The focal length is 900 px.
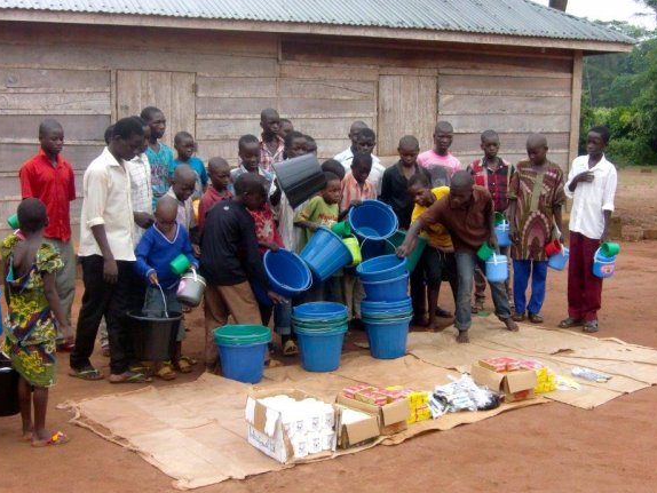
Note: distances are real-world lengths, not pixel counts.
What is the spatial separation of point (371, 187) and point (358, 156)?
330mm

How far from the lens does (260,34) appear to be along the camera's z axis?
1108cm

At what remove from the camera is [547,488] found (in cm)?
450

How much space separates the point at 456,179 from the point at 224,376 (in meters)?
2.36

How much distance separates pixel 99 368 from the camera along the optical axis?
22.5ft

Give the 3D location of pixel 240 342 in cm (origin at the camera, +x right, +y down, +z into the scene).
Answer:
(-60, 66, 622)

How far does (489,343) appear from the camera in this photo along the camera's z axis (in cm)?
747

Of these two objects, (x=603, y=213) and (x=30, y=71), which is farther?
(x=30, y=71)

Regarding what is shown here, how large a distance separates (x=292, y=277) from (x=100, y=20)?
4253 millimetres

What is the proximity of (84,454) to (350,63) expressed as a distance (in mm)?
7855

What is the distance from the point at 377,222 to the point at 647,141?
26965 millimetres

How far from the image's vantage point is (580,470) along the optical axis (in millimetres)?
4758

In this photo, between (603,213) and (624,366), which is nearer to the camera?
(624,366)

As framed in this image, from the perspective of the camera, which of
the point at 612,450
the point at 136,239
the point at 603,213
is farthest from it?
the point at 603,213

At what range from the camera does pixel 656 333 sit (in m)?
8.03

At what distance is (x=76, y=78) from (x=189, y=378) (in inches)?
188

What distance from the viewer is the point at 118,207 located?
6.30 m

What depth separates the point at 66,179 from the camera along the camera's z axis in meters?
7.15

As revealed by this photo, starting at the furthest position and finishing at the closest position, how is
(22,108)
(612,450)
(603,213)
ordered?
(22,108)
(603,213)
(612,450)

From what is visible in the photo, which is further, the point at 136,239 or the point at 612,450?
the point at 136,239

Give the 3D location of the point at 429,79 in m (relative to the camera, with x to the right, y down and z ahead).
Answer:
(1.40, -2.31, 12.48)

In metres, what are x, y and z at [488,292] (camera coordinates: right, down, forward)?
(1.78, 0.51, 10.04)

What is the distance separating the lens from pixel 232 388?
6.12 metres
